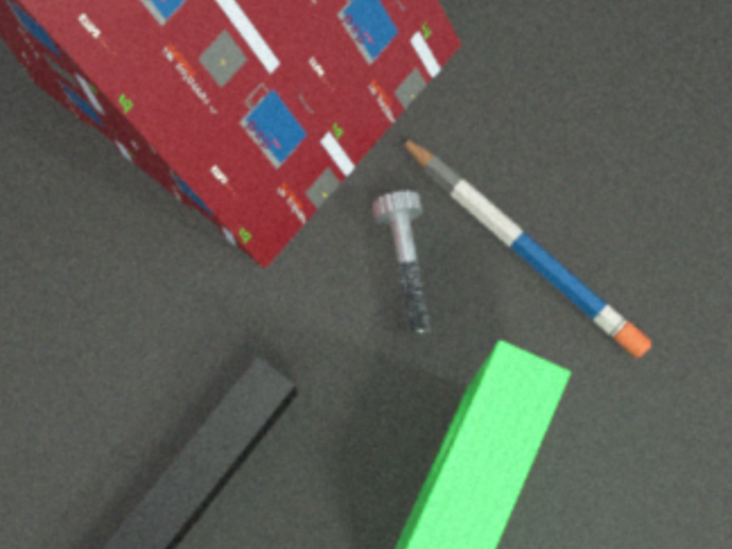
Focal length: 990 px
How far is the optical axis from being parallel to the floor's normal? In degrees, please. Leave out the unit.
16

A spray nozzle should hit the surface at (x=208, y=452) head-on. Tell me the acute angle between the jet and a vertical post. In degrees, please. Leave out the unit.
0

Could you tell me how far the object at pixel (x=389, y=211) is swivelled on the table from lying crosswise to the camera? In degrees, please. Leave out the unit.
80

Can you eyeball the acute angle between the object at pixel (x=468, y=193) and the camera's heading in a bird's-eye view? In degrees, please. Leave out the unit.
48

